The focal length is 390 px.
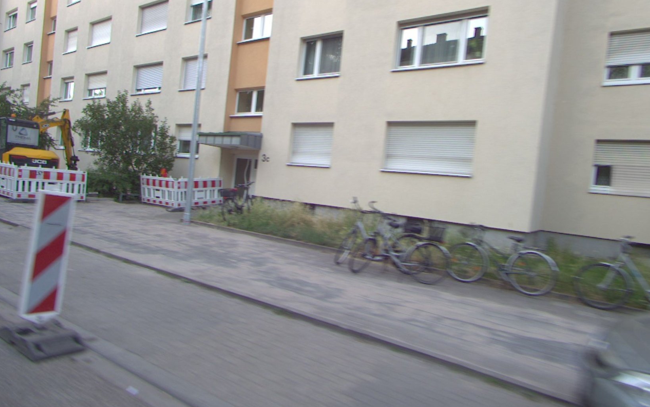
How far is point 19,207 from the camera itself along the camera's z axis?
10922mm

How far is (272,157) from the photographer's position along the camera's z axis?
13605 mm

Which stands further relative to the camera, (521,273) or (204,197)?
(204,197)

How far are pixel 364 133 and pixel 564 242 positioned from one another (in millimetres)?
6263

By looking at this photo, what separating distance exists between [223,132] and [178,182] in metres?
3.20

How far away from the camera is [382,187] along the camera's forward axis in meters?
11.3

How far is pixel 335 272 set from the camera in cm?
693

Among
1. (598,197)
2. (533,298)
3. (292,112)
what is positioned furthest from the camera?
(292,112)

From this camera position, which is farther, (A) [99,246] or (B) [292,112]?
(B) [292,112]

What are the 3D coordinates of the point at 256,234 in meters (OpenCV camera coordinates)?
(-1.74, 0.76, 9.87)

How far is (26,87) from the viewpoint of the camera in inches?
1045

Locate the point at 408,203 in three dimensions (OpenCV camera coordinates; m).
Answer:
(2.30, 0.00, 10.88)

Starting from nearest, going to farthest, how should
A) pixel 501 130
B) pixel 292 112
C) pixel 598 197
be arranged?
1. pixel 501 130
2. pixel 598 197
3. pixel 292 112

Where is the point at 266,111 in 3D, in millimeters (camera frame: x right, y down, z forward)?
(-2106, -3156, 13804)

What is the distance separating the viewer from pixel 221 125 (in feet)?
49.5

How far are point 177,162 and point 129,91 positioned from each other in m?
5.35

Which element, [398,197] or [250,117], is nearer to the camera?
[398,197]

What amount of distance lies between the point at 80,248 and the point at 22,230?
2.13 metres

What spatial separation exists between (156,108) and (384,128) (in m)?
11.4

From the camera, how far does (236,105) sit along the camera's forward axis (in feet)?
50.6

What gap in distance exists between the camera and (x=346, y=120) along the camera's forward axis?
12.0m

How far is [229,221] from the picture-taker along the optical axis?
34.5ft

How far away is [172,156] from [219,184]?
86.8 inches
